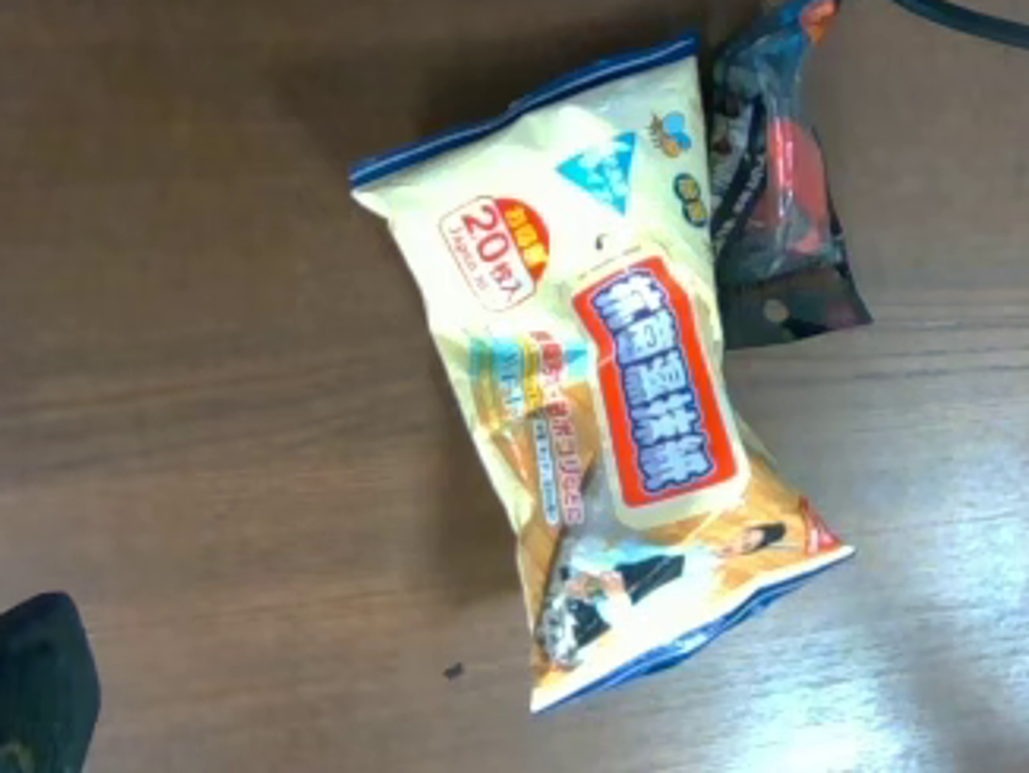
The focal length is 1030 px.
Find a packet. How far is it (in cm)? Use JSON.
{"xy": [778, 235], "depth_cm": 38.1}
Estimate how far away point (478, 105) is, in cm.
37.7
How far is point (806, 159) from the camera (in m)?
0.381
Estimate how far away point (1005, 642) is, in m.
0.471
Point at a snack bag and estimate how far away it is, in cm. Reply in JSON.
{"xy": [547, 206], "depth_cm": 35.8}
